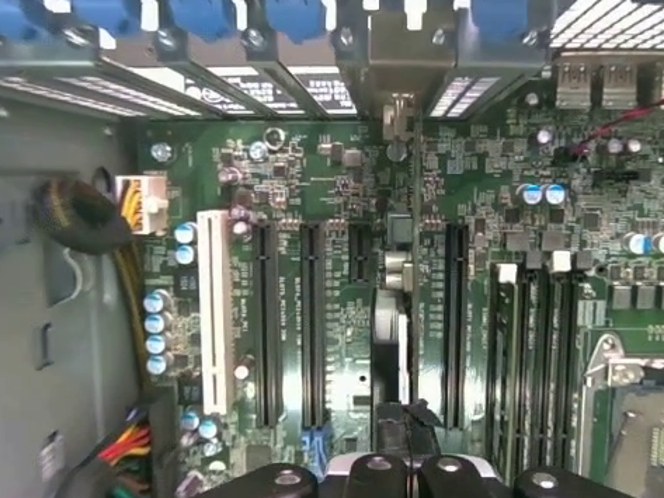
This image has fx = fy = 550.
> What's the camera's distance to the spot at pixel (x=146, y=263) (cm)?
24.8 centimeters
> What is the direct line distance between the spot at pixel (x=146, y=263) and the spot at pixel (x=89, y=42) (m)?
0.132 meters
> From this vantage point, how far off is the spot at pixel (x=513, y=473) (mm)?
240 millimeters
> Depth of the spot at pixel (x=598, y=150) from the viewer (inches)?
8.7 inches
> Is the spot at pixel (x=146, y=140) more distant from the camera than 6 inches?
yes
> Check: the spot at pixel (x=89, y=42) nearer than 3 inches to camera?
no
